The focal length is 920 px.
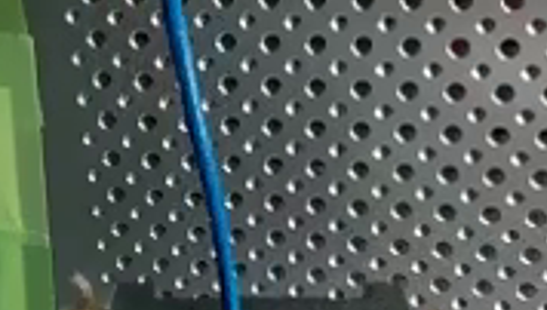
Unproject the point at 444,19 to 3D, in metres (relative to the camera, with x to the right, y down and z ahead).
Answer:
(0.071, -0.056, 0.394)

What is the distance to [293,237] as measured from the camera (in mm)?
451

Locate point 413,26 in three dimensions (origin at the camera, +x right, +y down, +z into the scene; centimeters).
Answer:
(5.9, -5.4, 39.5)

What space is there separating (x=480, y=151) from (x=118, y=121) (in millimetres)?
168

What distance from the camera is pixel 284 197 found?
0.442 m

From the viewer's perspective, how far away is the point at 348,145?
1.392 ft

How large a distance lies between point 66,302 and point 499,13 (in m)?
0.269

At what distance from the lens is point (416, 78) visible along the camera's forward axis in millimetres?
406

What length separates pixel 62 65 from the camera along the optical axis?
1.412 ft

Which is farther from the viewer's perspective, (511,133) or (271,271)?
(271,271)

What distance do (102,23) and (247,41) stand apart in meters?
0.066

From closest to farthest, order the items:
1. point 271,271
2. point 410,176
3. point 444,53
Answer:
point 444,53 < point 410,176 < point 271,271

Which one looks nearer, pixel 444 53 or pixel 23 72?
pixel 444 53

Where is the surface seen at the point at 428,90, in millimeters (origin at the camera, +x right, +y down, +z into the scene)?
(67, -28, 407)

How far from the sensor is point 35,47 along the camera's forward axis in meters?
0.429

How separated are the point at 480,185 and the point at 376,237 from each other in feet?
0.182

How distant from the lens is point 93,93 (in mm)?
434

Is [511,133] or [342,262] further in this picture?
[342,262]

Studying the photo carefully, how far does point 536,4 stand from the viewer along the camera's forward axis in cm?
38.3

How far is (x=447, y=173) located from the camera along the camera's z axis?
42.6cm

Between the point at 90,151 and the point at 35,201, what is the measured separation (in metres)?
0.045

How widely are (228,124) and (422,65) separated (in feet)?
0.307

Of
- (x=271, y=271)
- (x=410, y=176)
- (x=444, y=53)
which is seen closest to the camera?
(x=444, y=53)
